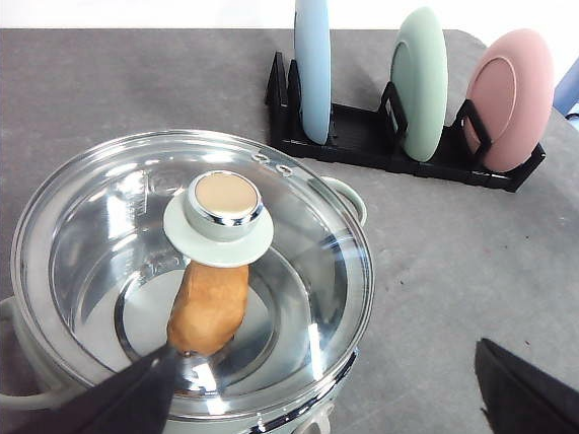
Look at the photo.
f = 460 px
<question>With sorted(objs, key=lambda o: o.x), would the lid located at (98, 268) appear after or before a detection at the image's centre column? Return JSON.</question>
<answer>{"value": "before"}</answer>
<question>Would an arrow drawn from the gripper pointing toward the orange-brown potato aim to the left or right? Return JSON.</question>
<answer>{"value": "left"}</answer>
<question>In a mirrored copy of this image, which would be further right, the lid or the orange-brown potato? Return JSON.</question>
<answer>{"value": "the lid"}</answer>
